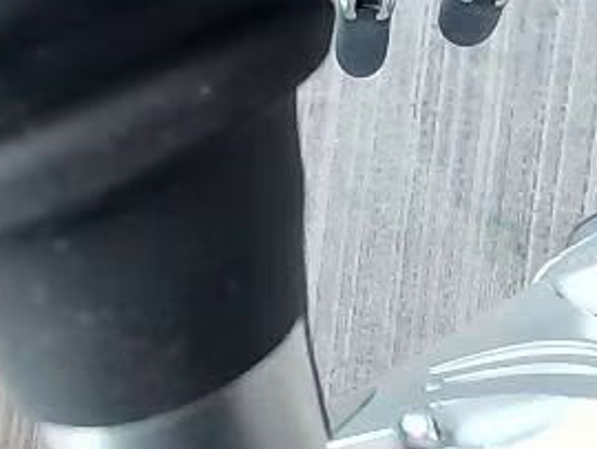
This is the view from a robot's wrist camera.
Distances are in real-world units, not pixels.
Input: What is the direct line distance between point (458,69) and point (45,319)? Reply in plain English.
Output: Point (45,319) lies at a distance from point (458,69) of about 607 millimeters.
Input: Which sits in front relative to the camera, point (478,56) or point (80,366)? Reply in plain English.
Output: Of point (478,56) and point (80,366), the camera is closer to point (80,366).
Input: Say which is nearer to the lens: point (182,18) or point (352,312). Reply in plain English.
Output: Between point (182,18) and point (352,312), the one more in the foreground is point (182,18).
